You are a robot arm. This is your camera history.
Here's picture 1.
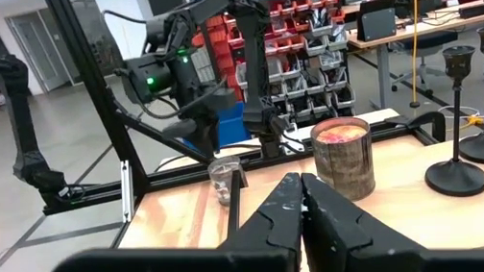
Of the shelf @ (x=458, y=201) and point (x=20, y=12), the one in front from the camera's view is the shelf @ (x=458, y=201).
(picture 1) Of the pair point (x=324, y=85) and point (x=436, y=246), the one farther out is point (x=324, y=85).
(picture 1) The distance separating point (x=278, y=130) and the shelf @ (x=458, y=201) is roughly 47 centimeters.
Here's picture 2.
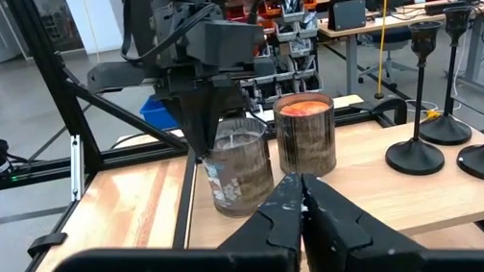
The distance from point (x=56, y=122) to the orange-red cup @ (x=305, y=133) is 368 centimeters.
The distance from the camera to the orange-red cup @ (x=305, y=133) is 36 centimeters.
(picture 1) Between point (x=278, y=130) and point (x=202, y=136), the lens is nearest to point (x=202, y=136).
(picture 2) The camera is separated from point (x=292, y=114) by 37 centimeters.
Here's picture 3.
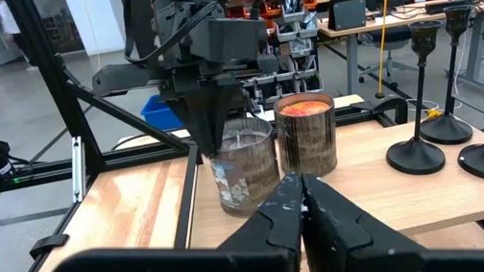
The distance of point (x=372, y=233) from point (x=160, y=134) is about 77 centimeters.
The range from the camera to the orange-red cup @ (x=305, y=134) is 36 centimeters.
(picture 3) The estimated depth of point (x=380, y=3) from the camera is 275 centimeters.
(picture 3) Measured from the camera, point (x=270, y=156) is 33 centimeters away.
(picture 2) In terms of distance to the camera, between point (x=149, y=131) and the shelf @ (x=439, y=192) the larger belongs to point (x=149, y=131).
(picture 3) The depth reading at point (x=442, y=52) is 355 centimeters.
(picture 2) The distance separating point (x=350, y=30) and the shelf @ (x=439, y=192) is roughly 217 centimeters.
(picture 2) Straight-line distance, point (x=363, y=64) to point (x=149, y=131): 327 centimeters.
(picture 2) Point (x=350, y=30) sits 224 centimeters from the camera.
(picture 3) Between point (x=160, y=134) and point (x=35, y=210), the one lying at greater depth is point (x=35, y=210).
